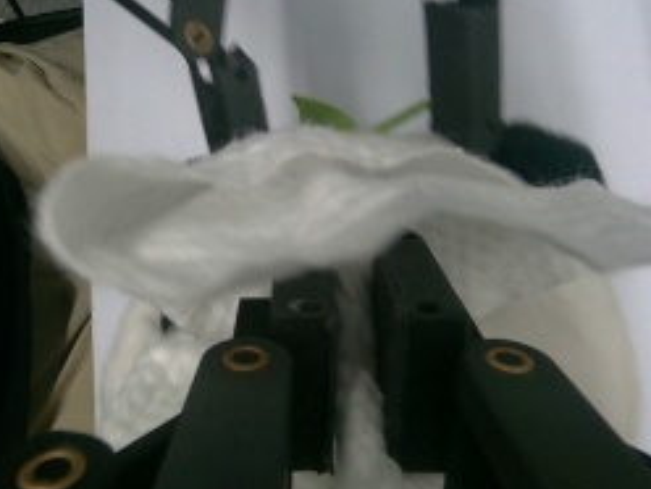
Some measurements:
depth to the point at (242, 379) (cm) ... 6.8
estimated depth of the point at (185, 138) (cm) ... 23.5
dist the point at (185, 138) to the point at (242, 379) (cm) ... 18.4
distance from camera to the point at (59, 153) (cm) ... 33.7
